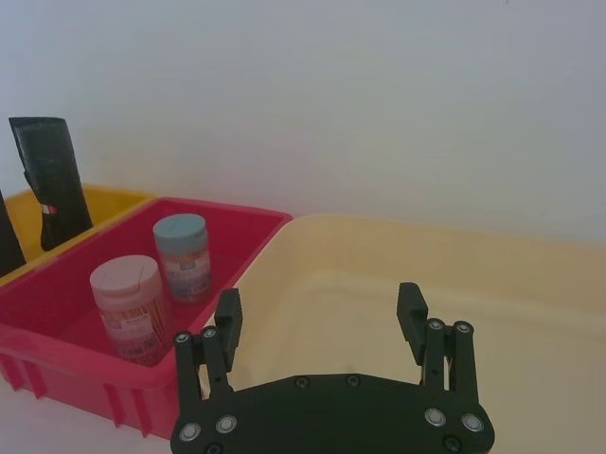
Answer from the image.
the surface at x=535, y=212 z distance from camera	0.36 metres
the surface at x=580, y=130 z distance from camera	0.32 metres
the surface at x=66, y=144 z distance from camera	0.39 metres
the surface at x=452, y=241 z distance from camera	0.37 metres
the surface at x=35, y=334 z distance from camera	0.25 metres
